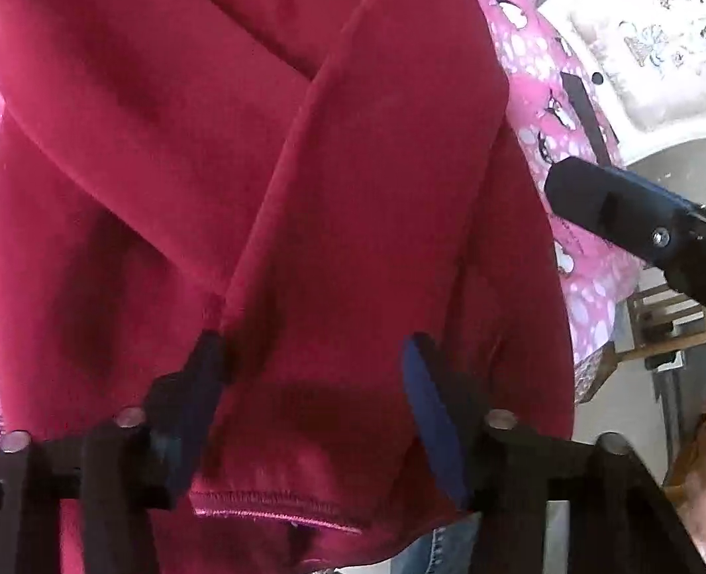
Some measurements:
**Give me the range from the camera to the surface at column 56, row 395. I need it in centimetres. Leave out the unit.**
9.8

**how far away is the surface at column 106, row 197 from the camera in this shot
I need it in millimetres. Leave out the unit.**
114

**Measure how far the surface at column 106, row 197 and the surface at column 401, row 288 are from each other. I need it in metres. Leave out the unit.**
0.120

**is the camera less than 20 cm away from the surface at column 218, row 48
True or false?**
True.

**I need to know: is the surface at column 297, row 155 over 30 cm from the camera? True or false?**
False.

